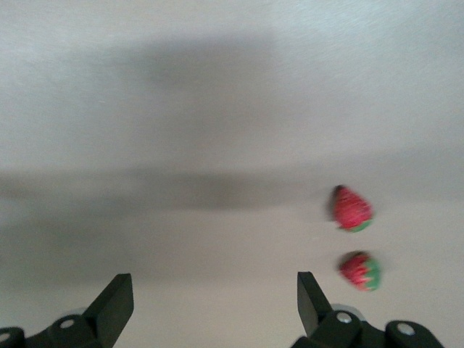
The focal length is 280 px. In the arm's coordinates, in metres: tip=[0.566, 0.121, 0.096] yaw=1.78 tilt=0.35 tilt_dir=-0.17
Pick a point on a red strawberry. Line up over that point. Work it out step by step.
Red strawberry: at (353, 213)
Spot straight below the gripper: (235, 193)
Error right in the image ≈ 0.099 m
Error up in the image ≈ -0.002 m
Image right, in the arm's axes = (cos(yaw), sin(yaw)) = (cos(1.78), sin(1.78)) = (-0.208, 0.978)
Image up, in the arm's axes = (-sin(yaw), cos(yaw)) = (-0.978, -0.208)
Move = error right × image right + error up × image up = 0.099 × (-0.208, 0.978) + (-0.002) × (-0.978, -0.208) = (-0.019, 0.097) m
Goal = tip + move = (0.566, 0.121) + (-0.019, 0.097) = (0.547, 0.218) m
Distance to move = √((-0.019)² + 0.097²) = 0.099 m
Lined up before moving (within 0.02 m)? 0.099 ≥ 0.02, so no
